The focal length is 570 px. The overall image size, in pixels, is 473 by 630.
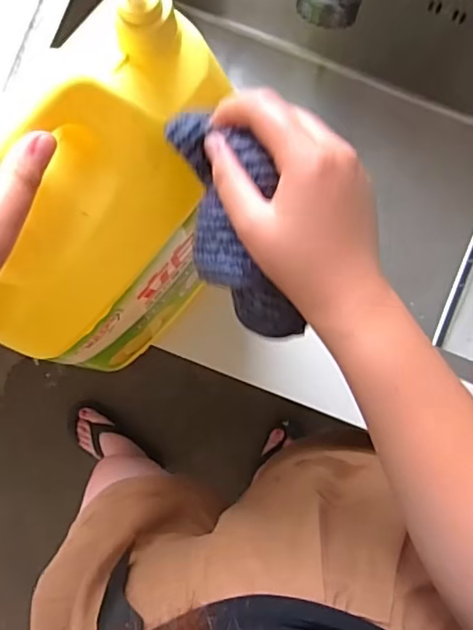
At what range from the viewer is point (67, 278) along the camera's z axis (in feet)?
1.118

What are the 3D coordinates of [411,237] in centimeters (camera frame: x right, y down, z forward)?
(24.0, -10.3, 78.1)

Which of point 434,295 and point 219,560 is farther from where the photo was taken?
point 434,295

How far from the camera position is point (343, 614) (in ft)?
1.134

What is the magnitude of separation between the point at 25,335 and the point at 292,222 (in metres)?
0.174

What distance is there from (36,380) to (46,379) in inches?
0.82

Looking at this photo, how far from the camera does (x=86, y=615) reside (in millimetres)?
402

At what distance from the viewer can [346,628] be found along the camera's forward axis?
13.10 inches

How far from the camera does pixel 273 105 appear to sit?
298 millimetres

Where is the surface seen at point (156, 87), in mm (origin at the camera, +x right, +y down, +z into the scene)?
(-44, -125, 331)

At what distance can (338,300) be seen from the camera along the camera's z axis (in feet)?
0.994

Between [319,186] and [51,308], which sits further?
[51,308]

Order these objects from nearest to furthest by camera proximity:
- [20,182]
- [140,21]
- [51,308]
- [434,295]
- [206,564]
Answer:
1. [20,182]
2. [140,21]
3. [51,308]
4. [206,564]
5. [434,295]

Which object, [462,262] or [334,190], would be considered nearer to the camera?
[334,190]

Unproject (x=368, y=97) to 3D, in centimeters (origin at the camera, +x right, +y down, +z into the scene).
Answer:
(20.5, -33.0, 90.1)

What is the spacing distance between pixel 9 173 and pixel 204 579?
0.279m

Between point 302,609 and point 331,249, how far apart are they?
0.735ft

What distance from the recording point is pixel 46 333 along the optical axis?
1.153 ft

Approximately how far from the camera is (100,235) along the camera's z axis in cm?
34.1

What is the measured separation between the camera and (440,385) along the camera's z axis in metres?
0.308

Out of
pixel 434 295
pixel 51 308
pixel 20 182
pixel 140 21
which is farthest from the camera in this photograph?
pixel 434 295

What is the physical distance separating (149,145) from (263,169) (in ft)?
0.224

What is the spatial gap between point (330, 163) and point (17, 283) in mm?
185
